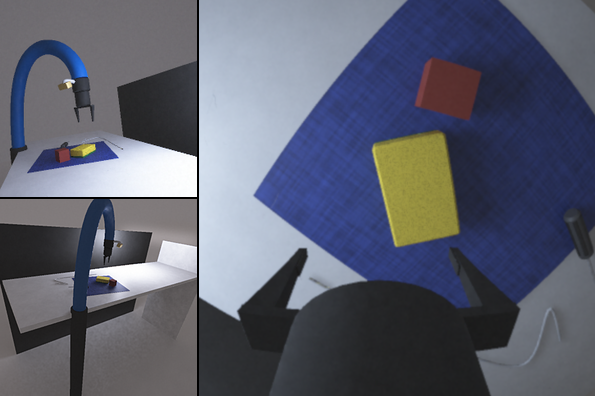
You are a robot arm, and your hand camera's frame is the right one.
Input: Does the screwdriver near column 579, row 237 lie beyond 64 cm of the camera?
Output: No.
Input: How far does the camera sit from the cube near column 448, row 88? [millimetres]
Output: Roughly 217 mm.
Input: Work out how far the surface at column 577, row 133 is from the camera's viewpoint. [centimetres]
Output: Roughly 27 cm.
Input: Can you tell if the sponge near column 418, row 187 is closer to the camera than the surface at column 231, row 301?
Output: Yes.
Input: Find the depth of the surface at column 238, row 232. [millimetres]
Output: Roughly 298 mm.
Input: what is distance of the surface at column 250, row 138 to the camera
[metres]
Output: Roughly 0.26 m.
